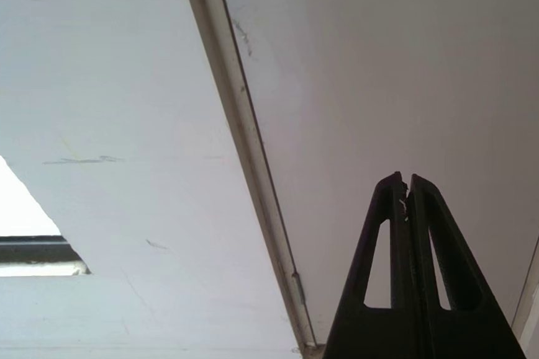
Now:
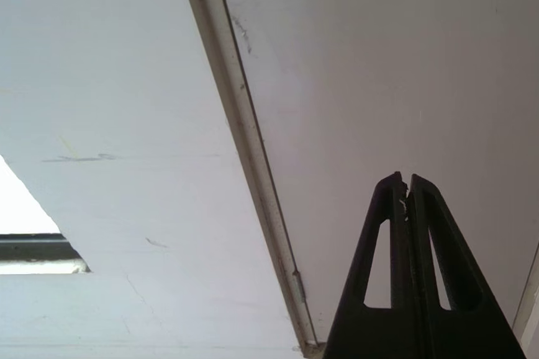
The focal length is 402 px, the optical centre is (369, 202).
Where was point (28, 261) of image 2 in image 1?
[28, 263]
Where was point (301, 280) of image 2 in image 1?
[300, 282]
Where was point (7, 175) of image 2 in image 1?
[8, 177]
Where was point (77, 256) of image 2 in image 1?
[77, 258]
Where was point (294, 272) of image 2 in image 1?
[293, 274]
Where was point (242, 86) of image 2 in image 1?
[242, 88]
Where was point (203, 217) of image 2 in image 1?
[203, 219]
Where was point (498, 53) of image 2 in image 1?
[495, 55]
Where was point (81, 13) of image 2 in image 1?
[83, 16]
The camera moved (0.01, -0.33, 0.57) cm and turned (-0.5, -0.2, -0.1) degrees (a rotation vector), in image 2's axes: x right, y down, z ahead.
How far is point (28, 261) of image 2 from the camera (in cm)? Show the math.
Match in image 1: (28, 263)
Lens distortion: too large to triangulate
Depth ≈ 88.7 cm
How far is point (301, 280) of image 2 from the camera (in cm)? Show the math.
Match in image 1: (300, 282)
Lens distortion: small
Corrected for the turn = (300, 282) rotated by (0.5, 0.2, 0.1) degrees = (301, 278)
Parallax in y = 278 − 280 = -2 px, too small to triangulate
Depth ≈ 89.7 cm
